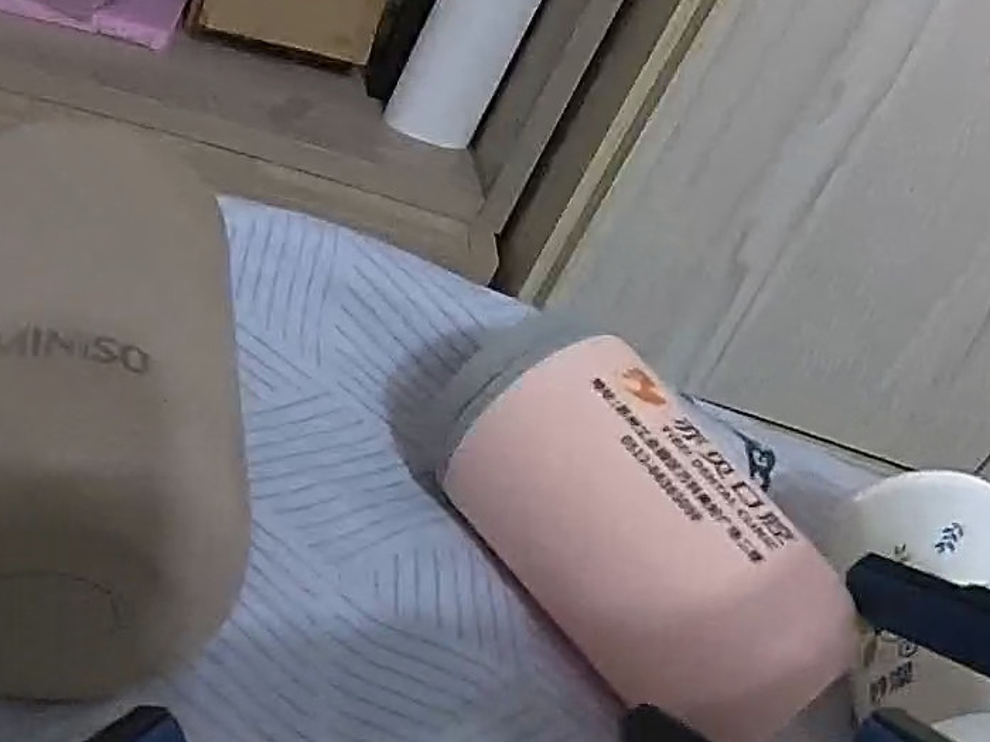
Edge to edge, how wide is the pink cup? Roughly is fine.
2 in
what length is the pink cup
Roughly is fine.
5 in
